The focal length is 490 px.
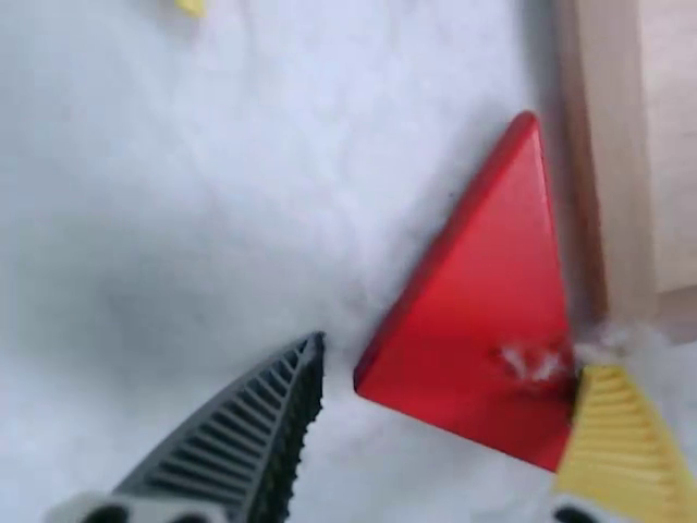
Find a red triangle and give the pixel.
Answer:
(479, 328)

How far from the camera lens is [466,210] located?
102 millimetres

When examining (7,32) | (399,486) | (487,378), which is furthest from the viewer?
(399,486)

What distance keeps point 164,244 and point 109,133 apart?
2.5 cm

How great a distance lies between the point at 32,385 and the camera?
0.125 meters

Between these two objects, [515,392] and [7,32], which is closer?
[7,32]

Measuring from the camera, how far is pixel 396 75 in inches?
3.77

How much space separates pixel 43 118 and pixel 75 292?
0.039 metres

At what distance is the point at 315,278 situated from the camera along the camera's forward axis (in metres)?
0.113

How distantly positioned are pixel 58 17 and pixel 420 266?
86mm

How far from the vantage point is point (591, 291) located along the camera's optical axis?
115 mm

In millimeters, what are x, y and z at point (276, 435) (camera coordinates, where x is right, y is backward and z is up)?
(-13, -91, -32)

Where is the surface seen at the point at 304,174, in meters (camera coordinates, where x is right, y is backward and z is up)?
(-0.009, -0.103, 0.019)

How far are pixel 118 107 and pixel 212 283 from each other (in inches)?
1.64

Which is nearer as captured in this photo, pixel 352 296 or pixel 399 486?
pixel 352 296

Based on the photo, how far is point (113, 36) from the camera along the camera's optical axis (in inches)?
3.63

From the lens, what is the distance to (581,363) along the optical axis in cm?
11.6

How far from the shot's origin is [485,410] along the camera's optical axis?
11.9cm
